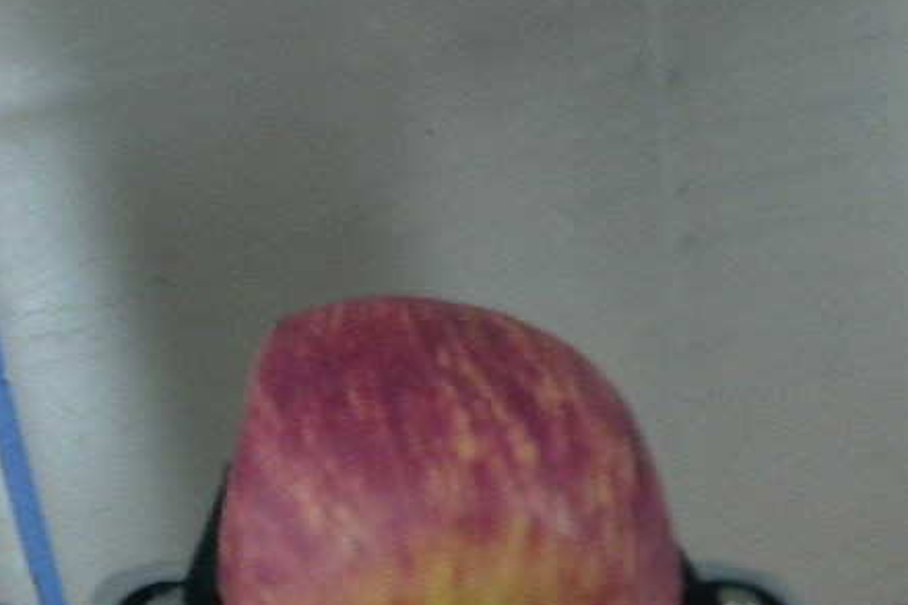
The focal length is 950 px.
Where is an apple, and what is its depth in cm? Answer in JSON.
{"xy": [446, 523], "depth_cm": 10.4}
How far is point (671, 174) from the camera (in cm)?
28.1
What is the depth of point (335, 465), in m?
0.11
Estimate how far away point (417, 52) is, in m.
0.27
